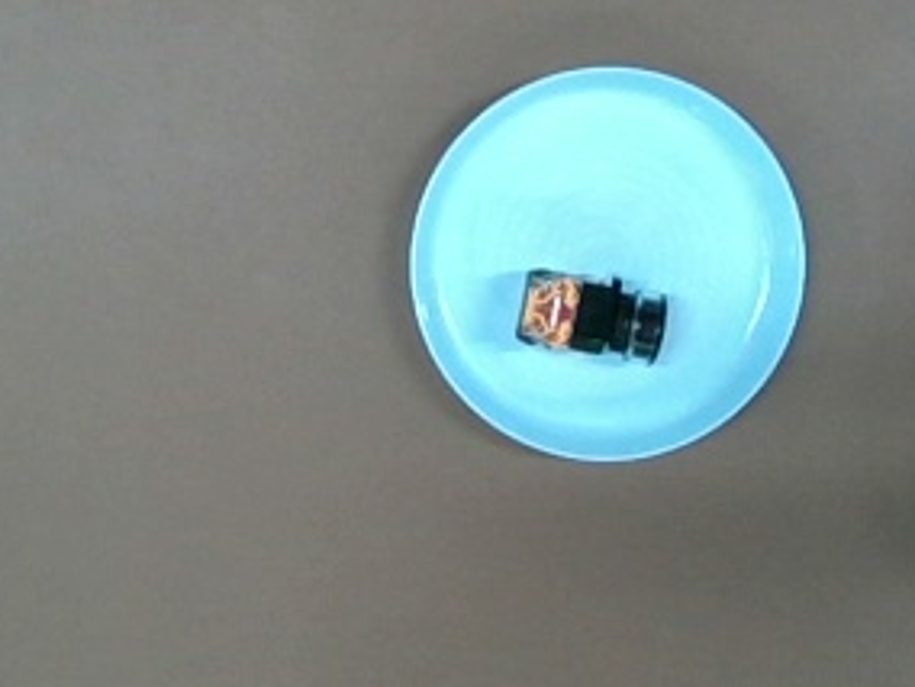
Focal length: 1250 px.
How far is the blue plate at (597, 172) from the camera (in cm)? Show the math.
True size ≈ 18.6 cm
Opposite edges: (410, 264), (803, 264)
Size in the image = 803 − 410 = 393 px
Depth = focal length × true size / size in the image = 1250 × 18.6 / 393 = 59.2 cm
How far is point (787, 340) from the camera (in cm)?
59.0
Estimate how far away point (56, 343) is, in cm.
60.8
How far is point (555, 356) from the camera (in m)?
0.605
